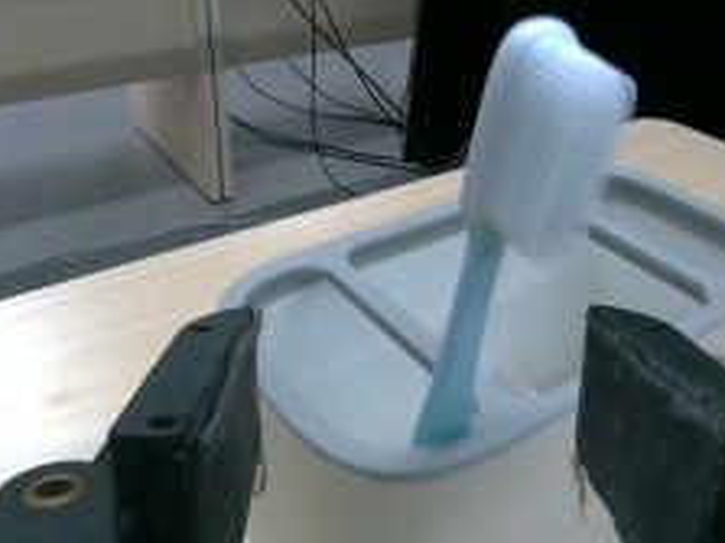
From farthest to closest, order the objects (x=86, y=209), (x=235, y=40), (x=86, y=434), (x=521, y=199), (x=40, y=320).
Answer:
(x=86, y=209) > (x=235, y=40) > (x=40, y=320) > (x=86, y=434) > (x=521, y=199)

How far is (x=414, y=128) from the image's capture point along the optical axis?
60.61 inches

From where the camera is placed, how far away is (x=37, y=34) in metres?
1.33

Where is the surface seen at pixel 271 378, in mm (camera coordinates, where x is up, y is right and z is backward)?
(-22, -19, -143)

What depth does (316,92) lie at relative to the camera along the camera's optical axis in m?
2.18

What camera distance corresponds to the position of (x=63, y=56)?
1387 millimetres

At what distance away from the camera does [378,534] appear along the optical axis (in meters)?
0.13

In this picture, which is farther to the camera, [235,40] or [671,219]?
[235,40]

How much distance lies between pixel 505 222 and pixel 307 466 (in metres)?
0.06

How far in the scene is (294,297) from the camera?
183 millimetres

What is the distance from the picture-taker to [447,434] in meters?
0.14

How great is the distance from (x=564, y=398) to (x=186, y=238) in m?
1.53

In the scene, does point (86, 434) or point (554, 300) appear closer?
point (554, 300)

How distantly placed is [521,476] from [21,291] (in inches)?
57.38

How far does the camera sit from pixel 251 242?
0.40 metres

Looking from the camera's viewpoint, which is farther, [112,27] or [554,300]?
[112,27]

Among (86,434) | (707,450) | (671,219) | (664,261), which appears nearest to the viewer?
(707,450)

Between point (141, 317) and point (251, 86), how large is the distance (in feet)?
6.43

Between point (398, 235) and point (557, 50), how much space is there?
0.309 feet

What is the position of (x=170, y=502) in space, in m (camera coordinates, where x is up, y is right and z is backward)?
(-0.023, -0.019, -0.070)

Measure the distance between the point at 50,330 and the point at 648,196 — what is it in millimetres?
264

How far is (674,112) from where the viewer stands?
1219 millimetres

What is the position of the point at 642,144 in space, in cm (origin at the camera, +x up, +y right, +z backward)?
(9.5, 21.2, -53.7)
